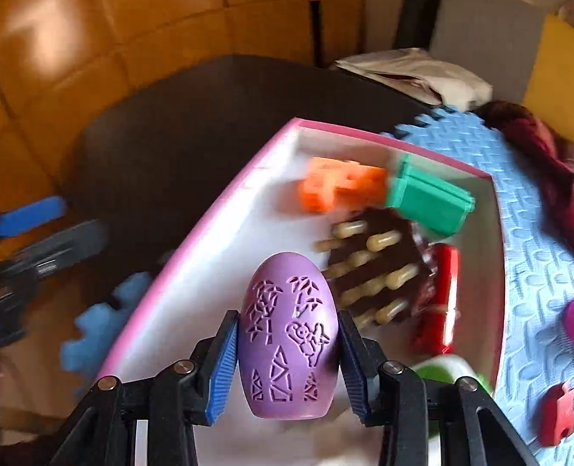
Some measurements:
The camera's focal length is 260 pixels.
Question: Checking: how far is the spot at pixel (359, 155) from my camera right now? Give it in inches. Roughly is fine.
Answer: Looks like 9 inches.

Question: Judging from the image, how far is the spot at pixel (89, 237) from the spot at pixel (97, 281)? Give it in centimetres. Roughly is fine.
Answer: The distance is about 11 centimetres.

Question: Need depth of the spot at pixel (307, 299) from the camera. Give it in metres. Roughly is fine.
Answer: Depth: 0.10 metres.

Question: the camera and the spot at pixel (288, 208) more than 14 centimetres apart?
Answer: Yes

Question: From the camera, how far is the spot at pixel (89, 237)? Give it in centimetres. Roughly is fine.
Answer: It's about 10 centimetres away.

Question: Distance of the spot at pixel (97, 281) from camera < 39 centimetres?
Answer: Yes

